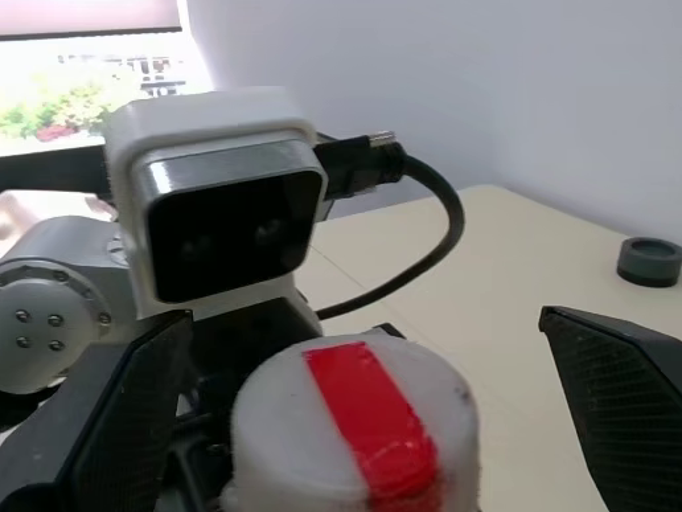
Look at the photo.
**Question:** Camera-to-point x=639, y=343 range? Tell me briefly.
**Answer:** Estimated at 7.7 cm.

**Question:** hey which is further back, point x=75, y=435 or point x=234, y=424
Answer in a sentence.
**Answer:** Point x=234, y=424 is deeper.

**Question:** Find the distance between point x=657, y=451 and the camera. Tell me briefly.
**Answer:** 7.0 cm from the camera.

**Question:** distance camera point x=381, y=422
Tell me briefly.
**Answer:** Roughly 8.1 cm from the viewpoint.

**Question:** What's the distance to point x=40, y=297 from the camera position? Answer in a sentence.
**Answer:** I'd estimate 19.6 cm.

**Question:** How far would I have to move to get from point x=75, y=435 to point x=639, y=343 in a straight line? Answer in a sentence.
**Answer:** I'd say 7.8 cm.

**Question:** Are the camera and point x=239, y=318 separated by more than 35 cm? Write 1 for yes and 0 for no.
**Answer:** 0

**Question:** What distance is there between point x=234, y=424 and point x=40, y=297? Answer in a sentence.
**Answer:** I'd say 14.6 cm.

